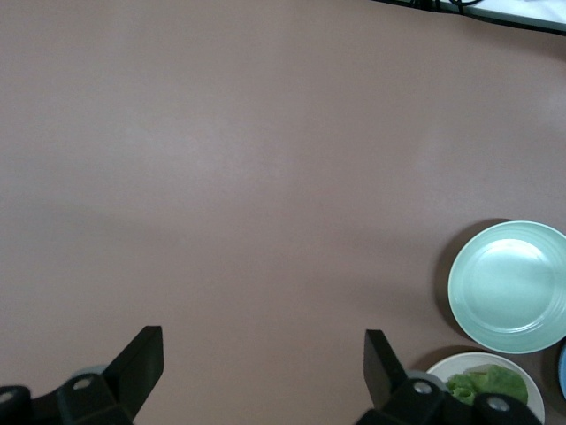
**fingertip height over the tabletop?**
37.7 cm

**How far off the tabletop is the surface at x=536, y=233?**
1.8 cm

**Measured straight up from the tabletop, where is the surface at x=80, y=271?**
0.0 cm

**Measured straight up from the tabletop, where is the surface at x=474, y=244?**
1.8 cm

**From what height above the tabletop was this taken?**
53.6 cm

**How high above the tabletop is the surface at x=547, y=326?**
1.9 cm

